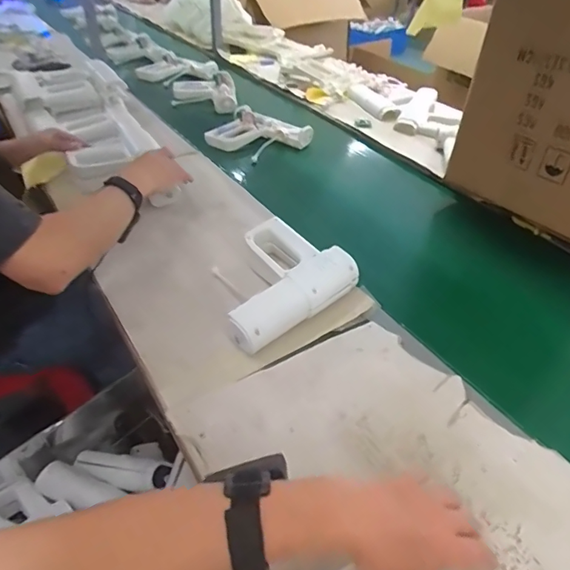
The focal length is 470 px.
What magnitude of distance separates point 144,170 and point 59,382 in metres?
0.603

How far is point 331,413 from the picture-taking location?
56.7 cm

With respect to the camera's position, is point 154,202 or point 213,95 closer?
point 154,202

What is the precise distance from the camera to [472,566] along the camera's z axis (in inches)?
15.33

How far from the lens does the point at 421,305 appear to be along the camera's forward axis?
1.241 m

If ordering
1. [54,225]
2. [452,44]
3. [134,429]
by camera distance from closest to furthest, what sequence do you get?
1. [54,225]
2. [134,429]
3. [452,44]

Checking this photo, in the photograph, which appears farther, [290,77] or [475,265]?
[290,77]

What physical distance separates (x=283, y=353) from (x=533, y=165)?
54.4 centimetres

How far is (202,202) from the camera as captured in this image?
96.6 centimetres

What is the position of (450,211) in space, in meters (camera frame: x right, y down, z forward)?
(0.383, -0.169, 1.087)

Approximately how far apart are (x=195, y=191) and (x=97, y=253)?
0.325m

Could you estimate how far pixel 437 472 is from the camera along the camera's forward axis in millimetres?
522

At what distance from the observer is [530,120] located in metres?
0.787

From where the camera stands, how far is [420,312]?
124.7 centimetres

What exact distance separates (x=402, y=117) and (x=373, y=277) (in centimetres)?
45.7

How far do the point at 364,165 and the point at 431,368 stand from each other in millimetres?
1028

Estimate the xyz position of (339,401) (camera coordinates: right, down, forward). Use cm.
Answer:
(6.7, 14.3, 57.7)

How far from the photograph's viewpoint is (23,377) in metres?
1.003

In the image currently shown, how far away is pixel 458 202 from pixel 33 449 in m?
1.041

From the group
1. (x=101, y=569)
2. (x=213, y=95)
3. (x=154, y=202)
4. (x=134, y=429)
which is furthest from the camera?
(x=213, y=95)

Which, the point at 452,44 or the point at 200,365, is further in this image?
the point at 452,44

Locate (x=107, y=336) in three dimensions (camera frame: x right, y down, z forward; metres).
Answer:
(-0.376, 0.109, 0.994)

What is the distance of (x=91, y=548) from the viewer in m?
0.318
